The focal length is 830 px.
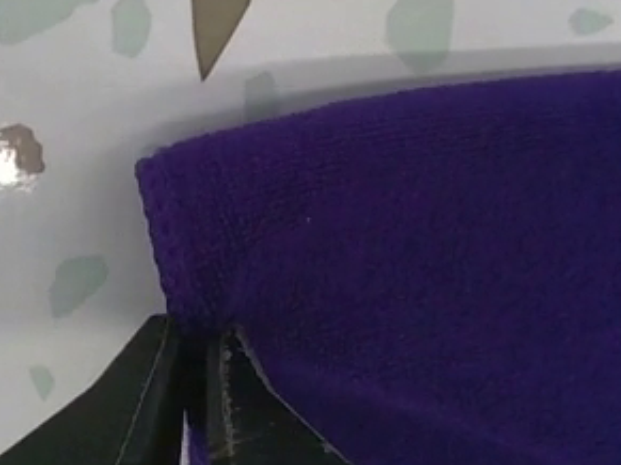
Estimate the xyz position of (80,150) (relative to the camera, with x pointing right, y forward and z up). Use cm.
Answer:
(-4.3, 15.0, 1.5)

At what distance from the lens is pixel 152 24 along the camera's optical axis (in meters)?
0.143

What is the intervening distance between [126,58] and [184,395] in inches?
2.54

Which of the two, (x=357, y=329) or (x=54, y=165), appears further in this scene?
(x=357, y=329)

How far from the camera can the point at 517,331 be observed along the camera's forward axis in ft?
0.585

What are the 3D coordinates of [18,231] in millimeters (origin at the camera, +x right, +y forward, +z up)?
(-56, 154, 0)

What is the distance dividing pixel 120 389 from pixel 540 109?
98 millimetres

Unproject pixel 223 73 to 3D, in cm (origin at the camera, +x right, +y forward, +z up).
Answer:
(-1.6, 15.0, 2.9)

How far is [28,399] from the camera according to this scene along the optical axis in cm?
17.0

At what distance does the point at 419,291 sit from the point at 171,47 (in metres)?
0.069

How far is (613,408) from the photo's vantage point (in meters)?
0.191

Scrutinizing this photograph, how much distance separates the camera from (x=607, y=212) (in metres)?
0.172

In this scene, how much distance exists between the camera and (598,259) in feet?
0.577

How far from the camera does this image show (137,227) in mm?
159

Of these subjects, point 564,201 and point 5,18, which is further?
point 564,201

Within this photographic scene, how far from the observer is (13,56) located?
141 millimetres

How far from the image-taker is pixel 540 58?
6.30 inches

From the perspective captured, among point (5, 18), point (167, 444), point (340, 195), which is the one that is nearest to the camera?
point (167, 444)

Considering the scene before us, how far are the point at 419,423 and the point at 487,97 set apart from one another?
72mm

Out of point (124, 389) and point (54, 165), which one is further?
point (54, 165)

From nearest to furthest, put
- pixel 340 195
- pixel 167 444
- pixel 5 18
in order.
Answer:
pixel 167 444
pixel 5 18
pixel 340 195
